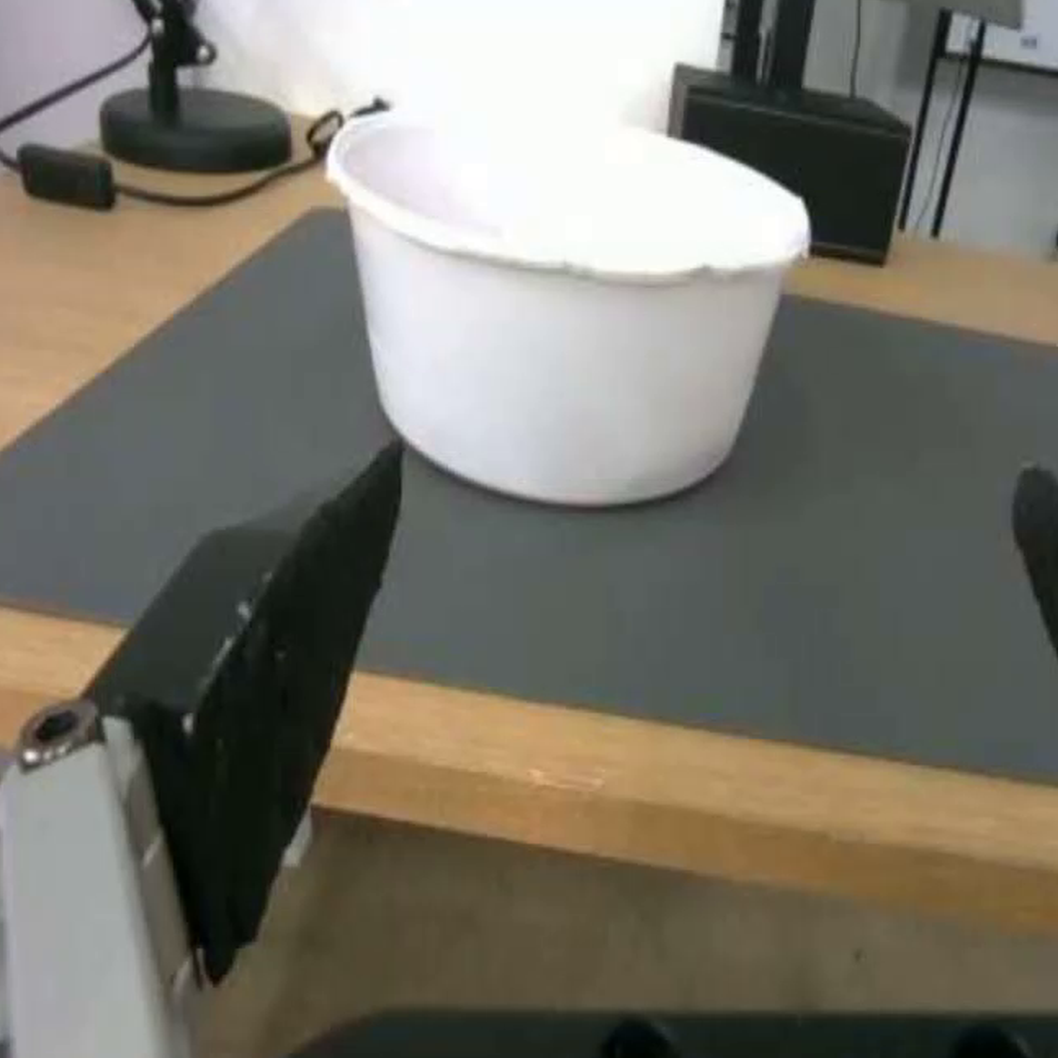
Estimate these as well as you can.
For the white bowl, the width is 0.188 metres.
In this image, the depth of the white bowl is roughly 0.319 metres.
